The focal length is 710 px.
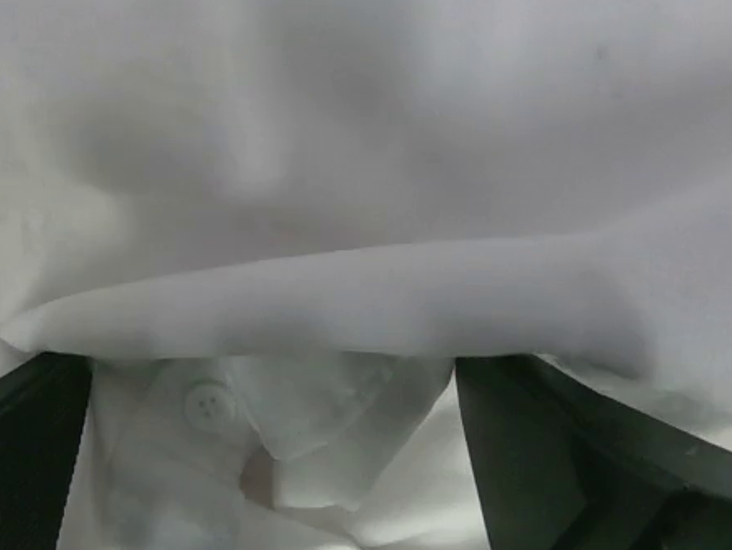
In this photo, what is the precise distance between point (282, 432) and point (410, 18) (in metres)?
0.077

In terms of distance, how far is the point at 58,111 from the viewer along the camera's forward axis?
0.117 meters

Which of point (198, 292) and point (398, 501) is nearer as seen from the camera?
point (198, 292)

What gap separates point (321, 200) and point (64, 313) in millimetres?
51

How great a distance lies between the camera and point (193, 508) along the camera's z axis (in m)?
0.141

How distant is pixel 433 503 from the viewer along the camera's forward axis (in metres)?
0.150

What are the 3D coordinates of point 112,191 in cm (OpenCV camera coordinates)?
(-4.6, -1.5, 12.4)

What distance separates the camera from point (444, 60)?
0.395ft

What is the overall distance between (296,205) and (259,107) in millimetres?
19

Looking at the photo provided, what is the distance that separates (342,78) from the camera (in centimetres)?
12.0

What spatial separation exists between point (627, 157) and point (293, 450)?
8.1 cm

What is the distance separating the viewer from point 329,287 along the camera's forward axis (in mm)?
126

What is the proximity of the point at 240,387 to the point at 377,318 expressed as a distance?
0.029 meters

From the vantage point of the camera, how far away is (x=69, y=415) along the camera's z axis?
0.126 metres

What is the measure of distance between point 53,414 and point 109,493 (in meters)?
0.030

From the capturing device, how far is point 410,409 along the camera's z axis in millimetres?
140

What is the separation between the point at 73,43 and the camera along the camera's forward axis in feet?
0.366

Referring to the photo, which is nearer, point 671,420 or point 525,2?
point 525,2

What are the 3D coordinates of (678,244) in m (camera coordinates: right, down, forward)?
(0.056, -0.006, 0.136)

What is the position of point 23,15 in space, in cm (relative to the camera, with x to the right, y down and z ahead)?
(-5.4, -4.1, 10.6)

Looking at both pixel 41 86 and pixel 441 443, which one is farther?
pixel 441 443
